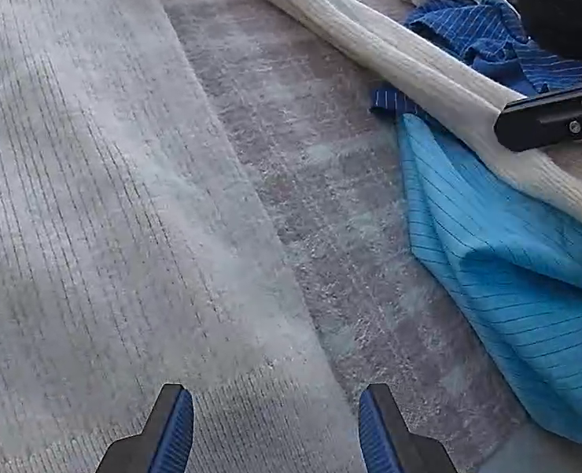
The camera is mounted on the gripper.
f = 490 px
Question: Estimate the distance from the camera to pixel (539,308). No need to be exact.
Answer: 17cm

Question: Guess how far pixel (510,196) is from the lens. No need to be exact.
Answer: 20cm

Question: in the picture how much farther away pixel (499,92) is than pixel (375,410)
No need to be exact.
Answer: 12cm

Question: Depth-wise, which is further back, pixel (200,412) or pixel (510,377)?
Answer: pixel (510,377)

Question: Guess how far pixel (249,456) is from the lens. No need to be exact.
Answer: 14cm

